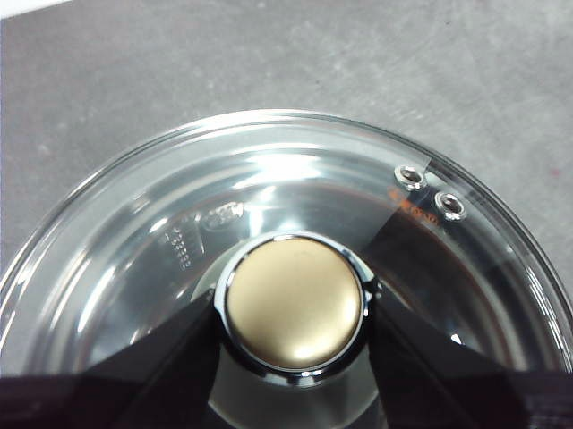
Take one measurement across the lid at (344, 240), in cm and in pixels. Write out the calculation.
True size ≈ 20.3 cm
Opposite edges: (27, 244), (531, 239)
Size in pixels = sqrt((531 - 27)^2 + (244 - 239)^2) = 504 px
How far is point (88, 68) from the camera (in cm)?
46.4
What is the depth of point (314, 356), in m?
0.099
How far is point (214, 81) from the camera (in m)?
0.464
